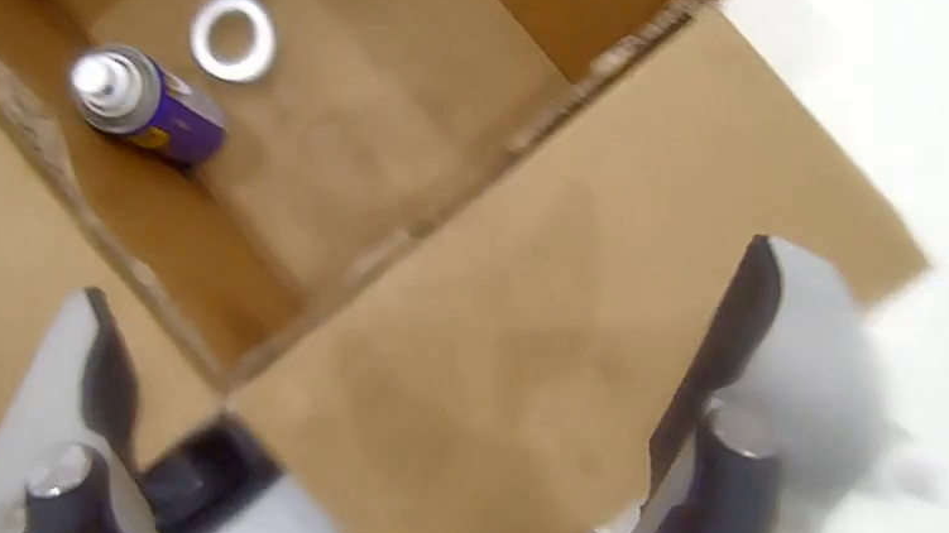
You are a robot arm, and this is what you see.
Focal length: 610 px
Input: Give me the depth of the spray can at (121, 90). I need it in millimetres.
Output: Approximately 287 millimeters.
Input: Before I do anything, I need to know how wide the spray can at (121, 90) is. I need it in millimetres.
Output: Approximately 39 millimeters.
